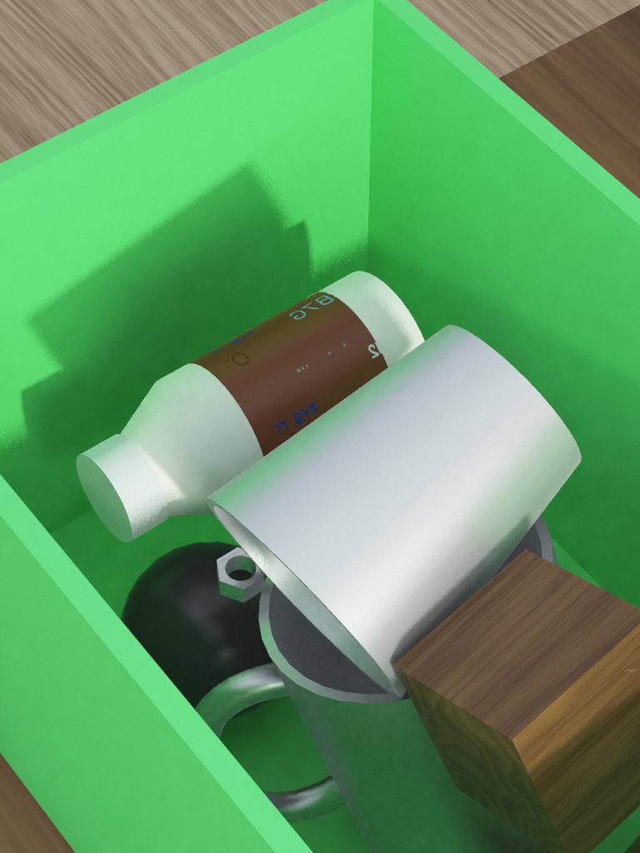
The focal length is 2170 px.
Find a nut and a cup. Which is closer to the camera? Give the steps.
Nut: pixel (238, 587), depth ≈ 61.0 cm
Cup: pixel (402, 497), depth ≈ 55.2 cm
Depths: 55.2 < 61.0
Closer to the camera: cup
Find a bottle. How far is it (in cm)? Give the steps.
Location: (243, 403)
Edge pixels: (99, 517), (384, 284)
Apparent span = √((384 − 99)² + (517 − 284)²) = 368 px
Actual span ≈ 11.3 cm
Depth = focal length × actual span / apparent span = 2170 × 11.3 / 368 = 66.6 cm
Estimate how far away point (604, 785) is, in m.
0.538
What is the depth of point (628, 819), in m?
0.672
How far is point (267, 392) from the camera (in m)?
0.646
